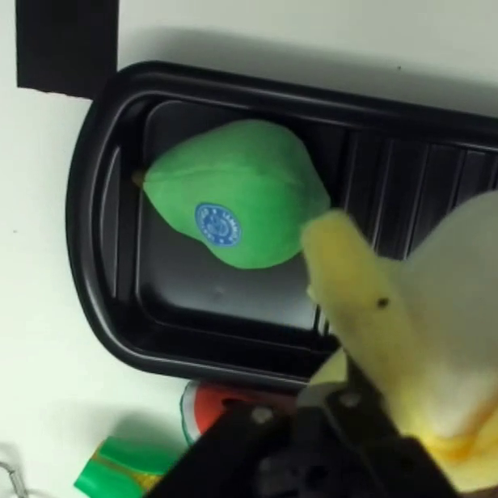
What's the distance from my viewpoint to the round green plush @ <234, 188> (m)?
0.244 m.
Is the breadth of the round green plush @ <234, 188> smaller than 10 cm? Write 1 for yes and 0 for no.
1
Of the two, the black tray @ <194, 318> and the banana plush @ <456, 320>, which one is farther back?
the black tray
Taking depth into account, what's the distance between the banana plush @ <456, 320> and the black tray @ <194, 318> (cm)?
The distance is about 21.6 cm.
